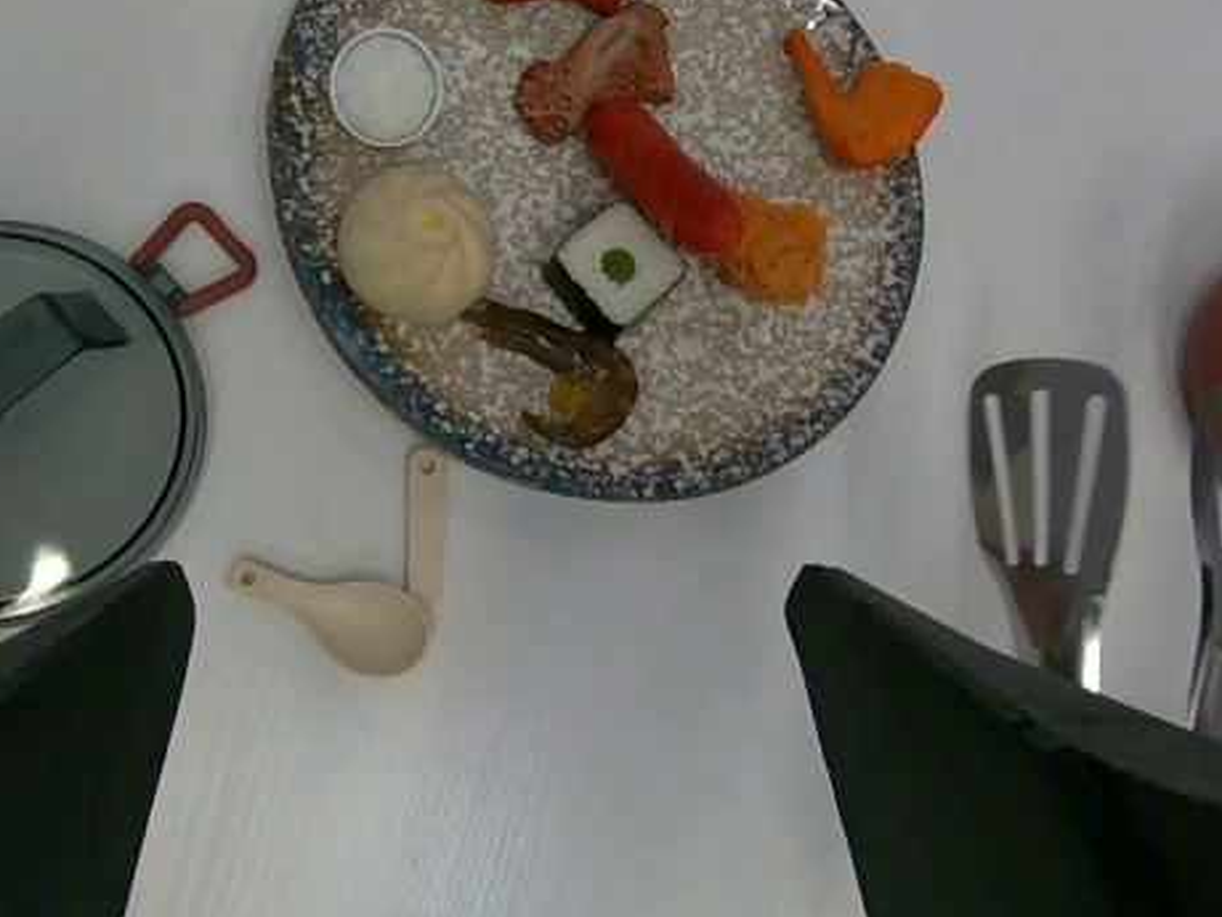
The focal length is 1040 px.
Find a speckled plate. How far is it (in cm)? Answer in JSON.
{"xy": [290, 123], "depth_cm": 39.3}
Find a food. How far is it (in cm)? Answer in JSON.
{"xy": [662, 176], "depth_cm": 38.7}
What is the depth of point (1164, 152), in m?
0.51
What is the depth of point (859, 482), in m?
0.44
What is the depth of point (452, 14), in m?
0.43
